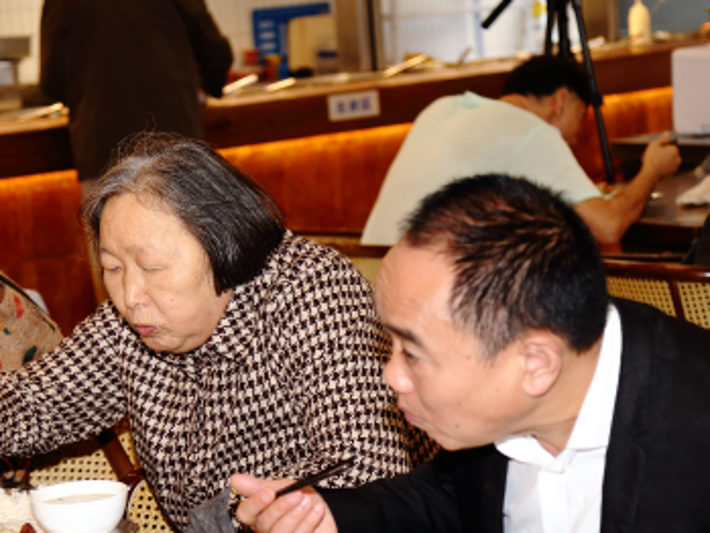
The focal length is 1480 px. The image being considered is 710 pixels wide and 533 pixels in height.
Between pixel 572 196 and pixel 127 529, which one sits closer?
pixel 127 529

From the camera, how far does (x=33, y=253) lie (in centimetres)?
559

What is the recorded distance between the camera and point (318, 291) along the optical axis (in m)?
2.14

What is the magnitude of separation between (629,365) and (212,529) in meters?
0.71

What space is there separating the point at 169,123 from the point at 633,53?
3132 mm

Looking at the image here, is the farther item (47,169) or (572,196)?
(47,169)

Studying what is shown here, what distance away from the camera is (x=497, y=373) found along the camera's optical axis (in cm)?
145

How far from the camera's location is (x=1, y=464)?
2.69 metres

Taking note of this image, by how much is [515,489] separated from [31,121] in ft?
14.1

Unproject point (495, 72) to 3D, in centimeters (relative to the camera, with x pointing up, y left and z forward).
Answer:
(89, -64, 697)

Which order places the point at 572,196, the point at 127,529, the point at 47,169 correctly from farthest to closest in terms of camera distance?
the point at 47,169
the point at 572,196
the point at 127,529

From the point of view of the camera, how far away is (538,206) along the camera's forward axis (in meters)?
1.46

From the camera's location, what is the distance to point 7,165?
5415mm

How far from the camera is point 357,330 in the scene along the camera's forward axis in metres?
2.12

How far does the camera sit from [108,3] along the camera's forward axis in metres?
5.00

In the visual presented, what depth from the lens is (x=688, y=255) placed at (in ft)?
12.3

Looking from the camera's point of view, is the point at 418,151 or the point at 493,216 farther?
the point at 418,151

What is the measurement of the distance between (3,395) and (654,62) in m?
5.67

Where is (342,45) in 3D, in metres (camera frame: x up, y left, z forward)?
(1.04, 0.06, 7.10)

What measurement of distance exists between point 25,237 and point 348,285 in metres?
3.63

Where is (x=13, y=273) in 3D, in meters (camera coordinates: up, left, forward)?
(-0.02, 1.30, 5.53)

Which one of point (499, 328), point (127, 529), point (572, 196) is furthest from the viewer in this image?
point (572, 196)

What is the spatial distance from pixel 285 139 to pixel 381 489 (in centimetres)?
443
